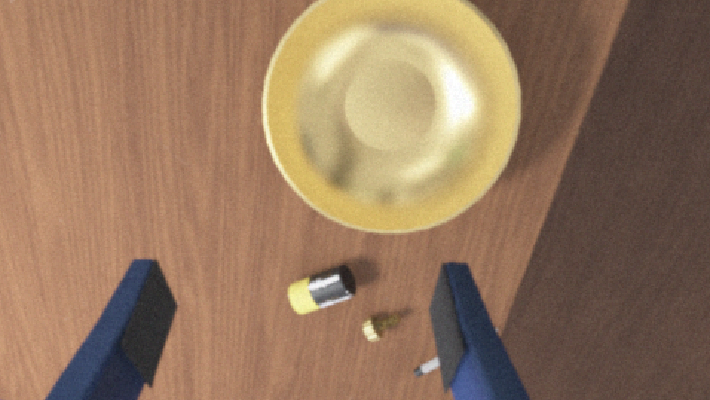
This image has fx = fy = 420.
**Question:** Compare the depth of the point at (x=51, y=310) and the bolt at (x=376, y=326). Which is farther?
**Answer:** the point at (x=51, y=310)

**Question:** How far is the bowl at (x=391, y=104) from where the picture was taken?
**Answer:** around 35.6 cm

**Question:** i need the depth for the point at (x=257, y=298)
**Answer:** around 46.7 cm

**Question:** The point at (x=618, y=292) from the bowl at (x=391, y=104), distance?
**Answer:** around 116.5 cm

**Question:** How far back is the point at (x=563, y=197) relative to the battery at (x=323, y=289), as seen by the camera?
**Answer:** around 73.7 cm

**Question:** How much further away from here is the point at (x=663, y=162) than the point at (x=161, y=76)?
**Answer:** around 69.2 cm

